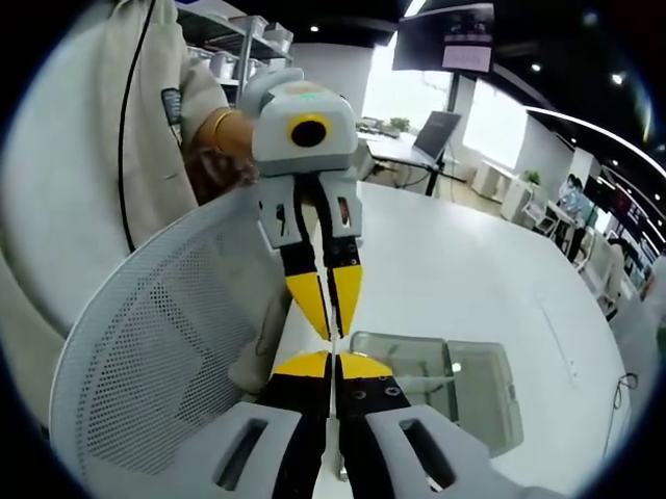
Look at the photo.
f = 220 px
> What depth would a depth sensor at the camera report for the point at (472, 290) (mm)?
366 millimetres
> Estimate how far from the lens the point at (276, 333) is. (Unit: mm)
283 millimetres
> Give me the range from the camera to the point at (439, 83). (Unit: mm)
3065 millimetres
